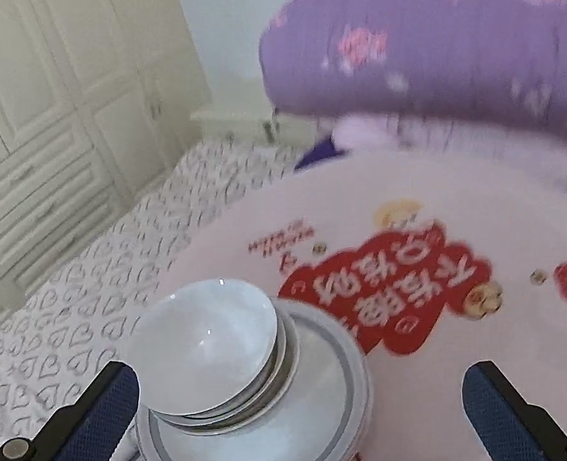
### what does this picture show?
A stack of white bowls tipped on its side on a plate, on a pale surface with a red printed design, with two dark gripper tips at the bottom edge.

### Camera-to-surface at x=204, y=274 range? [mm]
~496mm

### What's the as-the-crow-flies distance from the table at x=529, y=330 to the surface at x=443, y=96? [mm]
~514mm

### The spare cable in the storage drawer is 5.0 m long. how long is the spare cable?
5.0 m

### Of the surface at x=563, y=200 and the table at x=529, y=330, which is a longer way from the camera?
the surface at x=563, y=200

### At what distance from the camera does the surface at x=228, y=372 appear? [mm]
~250mm

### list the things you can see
white bowls, plate, table, patterned floor, cabinet, purple floral fabric, gripper tips

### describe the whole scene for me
White bowls are nested together and lying on their side on a plate, on a pale tabletop with red decorations and lettering. Behind it are a patterned floor, white cabinet doors on the left and a purple floral fabric item at the top. Two dark gripper tips poke in from the bottom corners.

